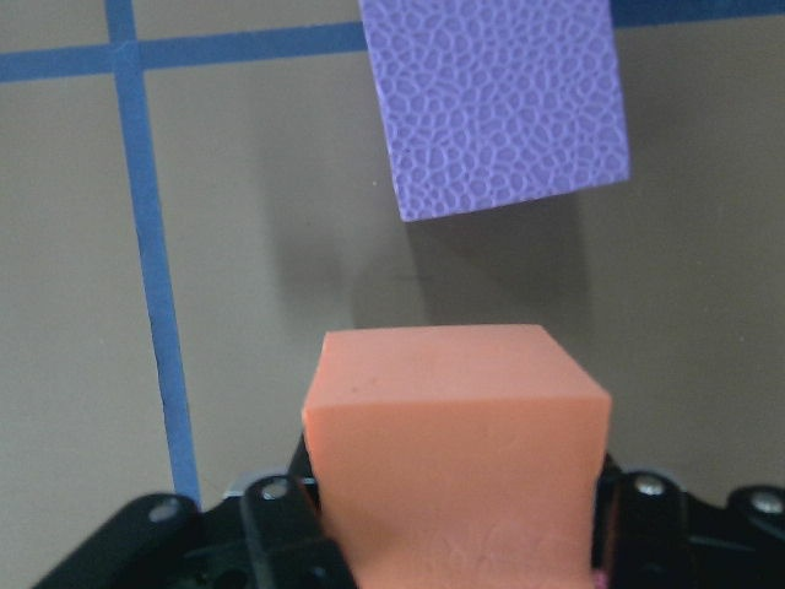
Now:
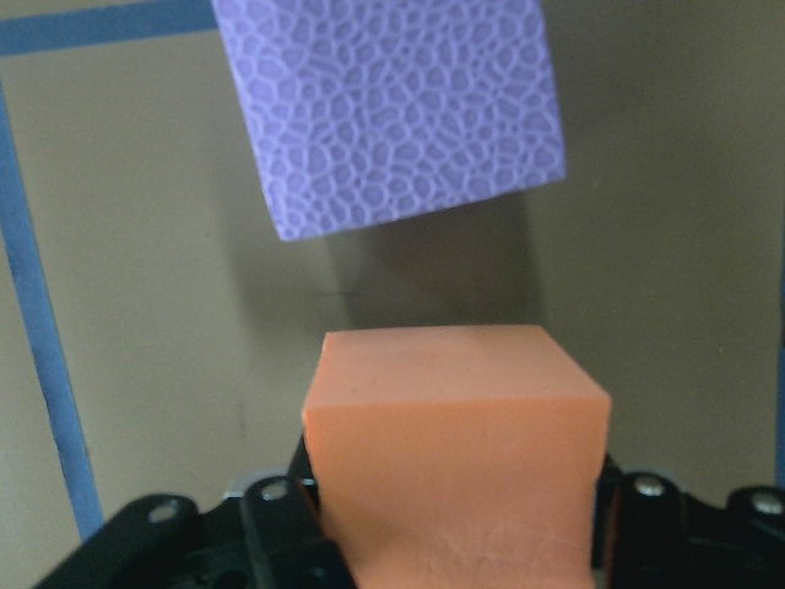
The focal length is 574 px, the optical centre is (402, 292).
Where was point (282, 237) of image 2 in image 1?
[403, 217]
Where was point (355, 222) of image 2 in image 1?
[462, 208]
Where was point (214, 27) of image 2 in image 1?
[326, 51]
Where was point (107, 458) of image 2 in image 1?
[205, 414]
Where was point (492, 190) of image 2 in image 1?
[571, 187]
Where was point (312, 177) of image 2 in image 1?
[431, 171]
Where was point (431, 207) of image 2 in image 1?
[522, 198]
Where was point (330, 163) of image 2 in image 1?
[446, 161]
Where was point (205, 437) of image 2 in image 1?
[291, 399]
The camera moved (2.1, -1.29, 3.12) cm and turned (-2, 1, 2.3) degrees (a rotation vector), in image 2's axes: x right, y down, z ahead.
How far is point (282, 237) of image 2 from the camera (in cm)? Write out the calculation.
In image 1: (403, 217)
Lens distortion: small
Without the rotation = (403, 217) rotated by (2, -1, -2.3) degrees = (390, 197)
Shift in x = 390 − 282 = 108 px
Pixels from centre = 390 − 402 = -12 px
Depth = (focal length × move right − pixels from centre × move ahead) ÷ shift = (574 × 2.1 − (-12) × 3.12) ÷ 108 = (1205.4 − (-37.44)) ÷ 108 = 1242.84 ÷ 108 = 11.5 cm
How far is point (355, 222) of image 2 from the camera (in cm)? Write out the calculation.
In image 1: (462, 208)
Lens distortion: small
Without the rotation = (462, 208) rotated by (2, -1, -2.3) degrees = (448, 185)
Shift in x = 448 − 355 = 93 px
Pixels from centre = 448 − 402 = 46 px
Depth = (focal length × move right − pixels from centre × move ahead) ÷ shift = (574 × 2.1 − 46 × 3.12) ÷ 93 = (1205.4 − 143.52) ÷ 93 = 1061.88 ÷ 93 = 11.4 cm
